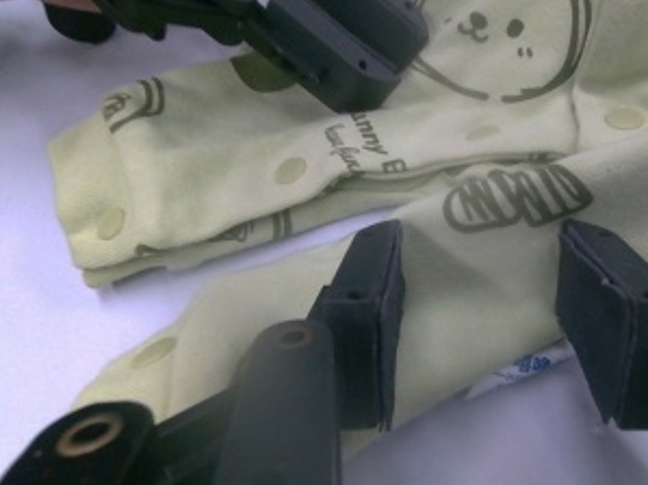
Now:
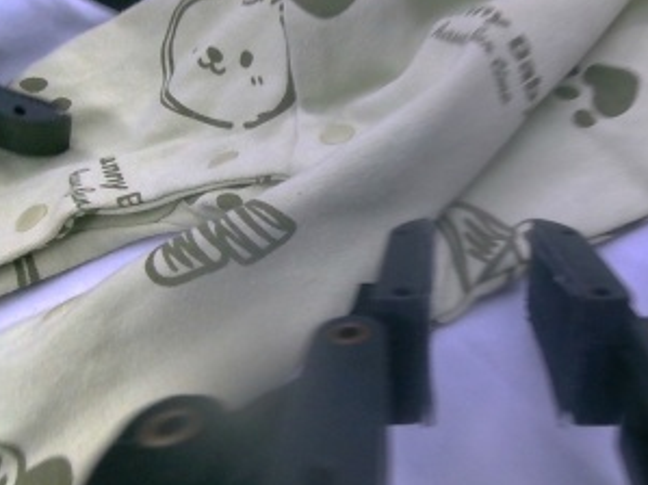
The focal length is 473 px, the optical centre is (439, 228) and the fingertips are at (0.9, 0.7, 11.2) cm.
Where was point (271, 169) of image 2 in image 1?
[550, 147]
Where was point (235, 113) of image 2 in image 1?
[492, 85]
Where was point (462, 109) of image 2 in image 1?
out of view
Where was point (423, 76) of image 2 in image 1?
out of view
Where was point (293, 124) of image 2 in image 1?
[567, 103]
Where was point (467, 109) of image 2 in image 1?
out of view
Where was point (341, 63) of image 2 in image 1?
[646, 44]
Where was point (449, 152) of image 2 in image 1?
out of view
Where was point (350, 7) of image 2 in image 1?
out of view
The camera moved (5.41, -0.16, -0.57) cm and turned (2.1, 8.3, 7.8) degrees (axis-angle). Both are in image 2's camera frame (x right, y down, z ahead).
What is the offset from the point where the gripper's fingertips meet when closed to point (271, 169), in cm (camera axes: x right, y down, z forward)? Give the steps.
Match in image 1: (550, 147)
Lens distortion: small
With the camera's turn undone = (550, 147) rotated by (-2.1, -8.3, -7.8) degrees = (469, 157)
Disparity in x = 469 - 271 = 198 px
Pixels from centre = 469 - 439 = 30 px
Depth = (focal length · move right - pixels from centre · move ahead) / disparity = (473 · 5.41 - 30 · (-0.57)) / 198 = (2558.93 - (-17.1)) / 198 = 2576.03 / 198 = 13.0 cm
Right of the camera = (x - centre x) · depth / focal length = (271 - 439) · 13.0 / 473 = -4.6 cm
Down from the camera = (y - centre y) · depth / focal length = (169 - 228) · 13.0 / 473 = -1.6 cm
Offset = (right, down, depth) - fingertips = (-4.6, -1.6, 13.0) - (0.9, 0.7, 11.2) = (-5.5, -2.3, 1.8) cm
Between the fingers? no
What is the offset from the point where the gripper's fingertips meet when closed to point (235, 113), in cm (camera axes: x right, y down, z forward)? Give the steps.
Match in image 1: (492, 85)
Lens distortion: small
With the camera's turn undone = (492, 85) rotated by (-2.1, -8.3, -7.8) degrees = (405, 103)
Disparity in x = 405 - 235 = 170 px
Pixels from centre = 405 - 439 = -34 px
Depth = (focal length · move right - pixels from centre · move ahead) / disparity = (473 · 5.41 - (-34) · (-0.57)) / 170 = (2558.93 - 19.38) / 170 = 2539.55 / 170 = 14.9 cm
Right of the camera = (x - centre x) · depth / focal length = (235 - 439) · 14.9 / 473 = -6.4 cm
Down from the camera = (y - centre y) · depth / focal length = (113 - 228) · 14.9 / 473 = -3.6 cm
Offset = (right, down, depth) - fingertips = (-6.4, -3.6, 14.9) - (0.9, 0.7, 11.2) = (-7.3, -4.3, 3.7) cm
Between the fingers? no
